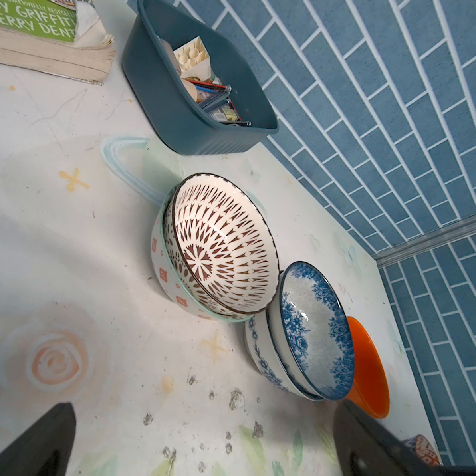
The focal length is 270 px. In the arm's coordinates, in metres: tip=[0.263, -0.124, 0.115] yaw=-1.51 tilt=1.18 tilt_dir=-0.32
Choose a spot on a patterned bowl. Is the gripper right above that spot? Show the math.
Patterned bowl: pixel (308, 320)
Spot straight below the gripper: (82, 416)
Offset right in the picture: about 0.220 m
Offset up in the picture: about 0.094 m
Picture right, in the arm's axes = (cos(yaw), sin(yaw)) = (cos(-1.51), sin(-1.51)) = (0.061, -0.998)
Picture up, in the arm's axes = (-sin(yaw), cos(yaw)) = (0.998, 0.061)
Move = offset right * picture right + offset up * picture up = 0.220 * (0.061, -0.998) + 0.094 * (0.998, 0.061) = (0.107, -0.214) m
Target = tip + move = (0.263, -0.124) + (0.107, -0.214) = (0.370, -0.338) m
Distance to move = sqrt(0.107^2 + (-0.214)^2) = 0.239 m
Lined up (within 0.02 m)? 0.239 >= 0.02, so no
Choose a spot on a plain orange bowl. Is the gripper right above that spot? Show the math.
Plain orange bowl: pixel (369, 391)
Spot straight below the gripper: (82, 416)
Offset right in the picture: about 0.318 m
Offset up in the picture: about 0.031 m
Picture right, in the arm's axes = (cos(yaw), sin(yaw)) = (cos(-1.51), sin(-1.51)) = (0.061, -0.998)
Picture up, in the arm's axes = (-sin(yaw), cos(yaw)) = (0.998, 0.061)
Move = offset right * picture right + offset up * picture up = 0.318 * (0.061, -0.998) + 0.031 * (0.998, 0.061) = (0.050, -0.315) m
Target = tip + move = (0.263, -0.124) + (0.050, -0.315) = (0.313, -0.439) m
Distance to move = sqrt(0.050^2 + (-0.315)^2) = 0.319 m
Lined up (within 0.02 m)? 0.319 >= 0.02, so no
